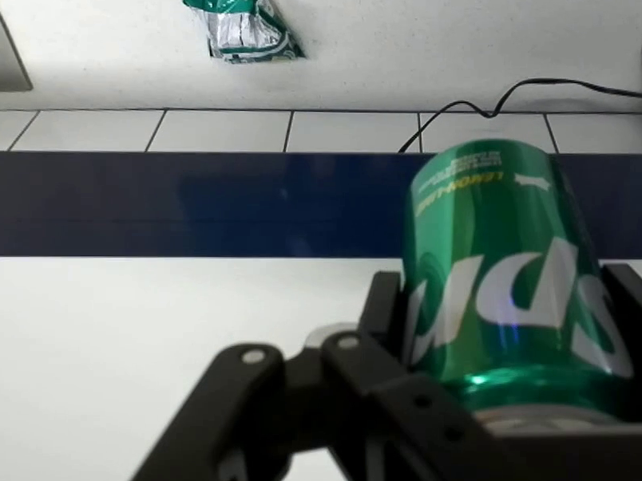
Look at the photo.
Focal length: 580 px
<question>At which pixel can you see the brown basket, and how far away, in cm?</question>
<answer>I can't spot any brown basket.</answer>
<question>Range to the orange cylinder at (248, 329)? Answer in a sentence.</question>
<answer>No orange cylinder in view, so I can't say.</answer>
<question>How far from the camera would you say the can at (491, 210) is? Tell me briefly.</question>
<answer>Approximately 14.9cm.</answer>
